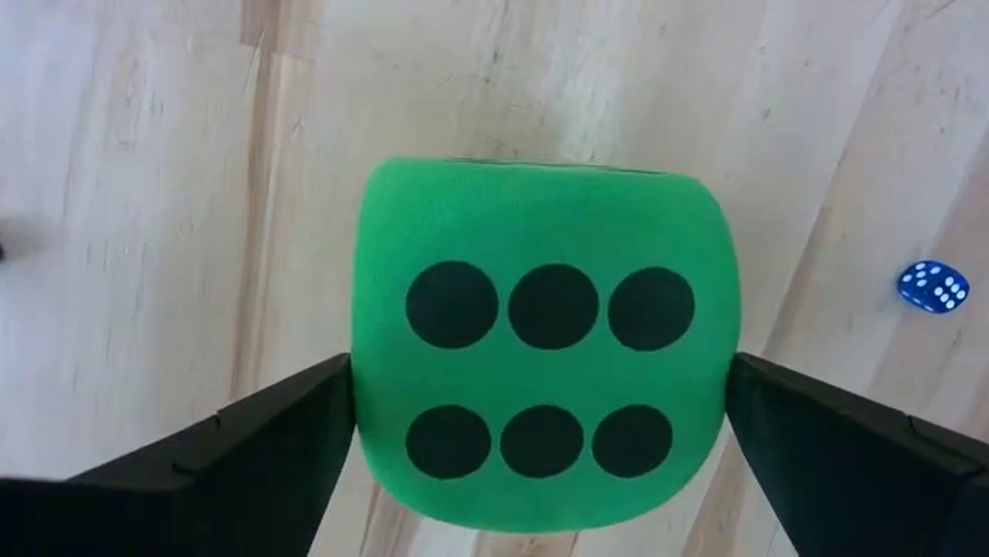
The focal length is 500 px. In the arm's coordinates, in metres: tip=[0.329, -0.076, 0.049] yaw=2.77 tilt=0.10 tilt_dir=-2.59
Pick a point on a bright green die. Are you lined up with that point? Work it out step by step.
Bright green die: at (540, 356)
Spot straight below the gripper: (545, 370)
Gap right in the picture: about -0.003 m
Gap up in the picture: about 0.010 m
Picture right, in the arm's axes = (cos(yaw), sin(yaw)) = (cos(2.77), sin(2.77)) = (-0.932, 0.363)
Picture up, in the arm's axes = (-sin(yaw), cos(yaw)) = (-0.363, -0.932)
Move = gap right * picture right + gap up * picture up = -0.003 * (-0.932, 0.363) + 0.010 * (-0.363, -0.932) = (-0.001, -0.010) m
Goal = tip + move = (0.329, -0.076) + (-0.001, -0.010) = (0.328, -0.086) m
Length of the move = sqrt((-0.001)^2 + (-0.010)^2) = 0.010 m
Lined up (within 0.02 m)? 0.010 < 0.02, so yes
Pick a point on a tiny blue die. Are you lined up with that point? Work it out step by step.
Tiny blue die: at (932, 285)
Spot straight below the gripper: (545, 370)
Gap right in the picture: about 0.145 m
Gap up in the picture: about -0.001 m
Picture right, in the arm's axes = (cos(yaw), sin(yaw)) = (cos(2.77), sin(2.77)) = (-0.932, 0.363)
Picture up, in the arm's axes = (-sin(yaw), cos(yaw)) = (-0.363, -0.932)
Move = gap right * picture right + gap up * picture up = 0.145 * (-0.932, 0.363) + (-0.001) * (-0.363, -0.932) = (-0.135, 0.054) m
Goal = tip + move = (0.329, -0.076) + (-0.135, 0.054) = (0.194, -0.022) m
Length of the move = sqrt((-0.135)^2 + 0.054^2) = 0.145 m
Lined up (within 0.02 m)? 0.145 >= 0.02, so no
